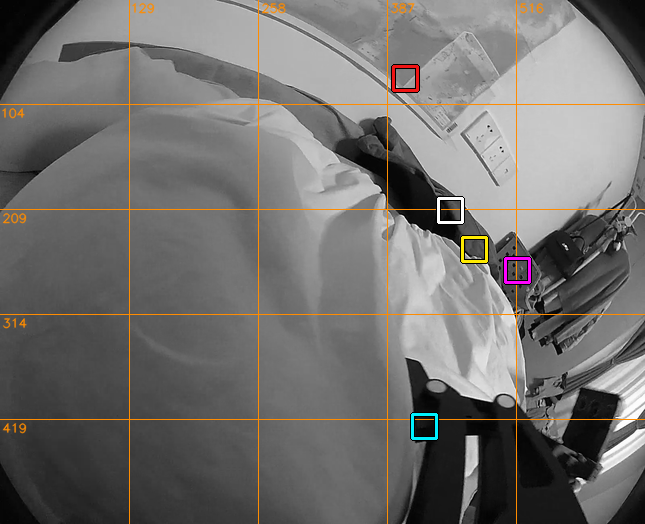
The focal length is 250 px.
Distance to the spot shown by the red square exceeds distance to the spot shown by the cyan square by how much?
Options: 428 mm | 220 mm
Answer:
220 mm
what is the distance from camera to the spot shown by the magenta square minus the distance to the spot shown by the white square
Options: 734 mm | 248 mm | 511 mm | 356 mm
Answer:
356 mm
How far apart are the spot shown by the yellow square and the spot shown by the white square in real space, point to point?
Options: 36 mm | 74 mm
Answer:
74 mm
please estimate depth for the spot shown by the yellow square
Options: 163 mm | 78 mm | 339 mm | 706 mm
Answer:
339 mm
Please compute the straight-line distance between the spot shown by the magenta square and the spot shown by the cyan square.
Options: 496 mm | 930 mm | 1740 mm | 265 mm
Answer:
930 mm
